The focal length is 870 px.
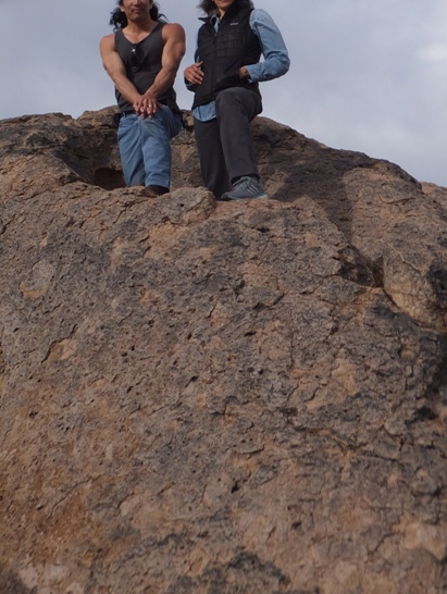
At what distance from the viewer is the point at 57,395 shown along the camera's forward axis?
3077 millimetres

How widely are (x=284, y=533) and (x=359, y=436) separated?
363mm

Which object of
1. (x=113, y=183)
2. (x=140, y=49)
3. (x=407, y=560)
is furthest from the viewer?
(x=113, y=183)

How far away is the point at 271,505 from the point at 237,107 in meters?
2.09

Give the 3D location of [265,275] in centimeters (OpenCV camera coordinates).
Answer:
(15, -7, 301)

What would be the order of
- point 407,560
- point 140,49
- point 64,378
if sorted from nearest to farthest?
point 407,560
point 64,378
point 140,49

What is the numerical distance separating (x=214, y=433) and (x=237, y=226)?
2.67 feet

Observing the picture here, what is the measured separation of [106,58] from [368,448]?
2.59m

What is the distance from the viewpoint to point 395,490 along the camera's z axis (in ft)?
8.26

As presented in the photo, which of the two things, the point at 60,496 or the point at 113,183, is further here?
the point at 113,183

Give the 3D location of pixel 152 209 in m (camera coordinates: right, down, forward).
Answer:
(-0.27, -0.34, 3.34)

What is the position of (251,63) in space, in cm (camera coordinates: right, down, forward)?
(14, -115, 427)

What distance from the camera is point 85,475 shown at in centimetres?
281

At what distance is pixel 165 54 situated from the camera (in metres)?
4.24

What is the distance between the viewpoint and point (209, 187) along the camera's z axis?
4421 mm

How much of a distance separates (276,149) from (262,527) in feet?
9.79

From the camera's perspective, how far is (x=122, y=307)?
10.2 feet

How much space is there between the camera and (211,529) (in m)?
2.54

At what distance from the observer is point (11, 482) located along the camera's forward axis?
298 cm

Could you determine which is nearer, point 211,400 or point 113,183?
point 211,400

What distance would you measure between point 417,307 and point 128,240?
1.07 metres

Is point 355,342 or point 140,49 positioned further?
point 140,49

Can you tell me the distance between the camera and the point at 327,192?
461 cm
